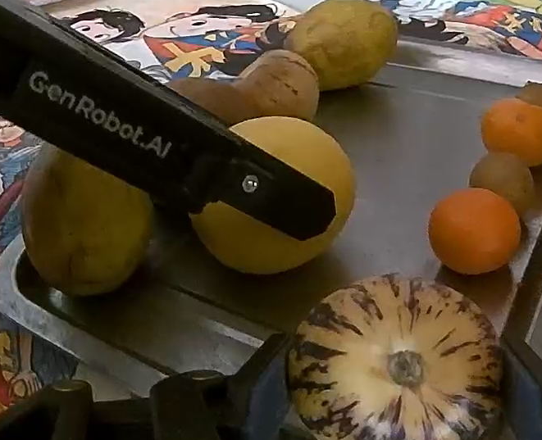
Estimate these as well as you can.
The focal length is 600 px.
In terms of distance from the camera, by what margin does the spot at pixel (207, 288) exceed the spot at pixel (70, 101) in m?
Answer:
~0.109 m.
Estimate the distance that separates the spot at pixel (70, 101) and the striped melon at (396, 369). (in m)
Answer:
~0.091 m.
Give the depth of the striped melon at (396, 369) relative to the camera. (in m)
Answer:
~0.133 m.
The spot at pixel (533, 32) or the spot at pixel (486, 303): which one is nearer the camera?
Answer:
The spot at pixel (486, 303).
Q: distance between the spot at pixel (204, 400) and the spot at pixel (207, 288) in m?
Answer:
~0.130 m.
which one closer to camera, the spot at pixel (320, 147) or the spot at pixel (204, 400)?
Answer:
The spot at pixel (204, 400).
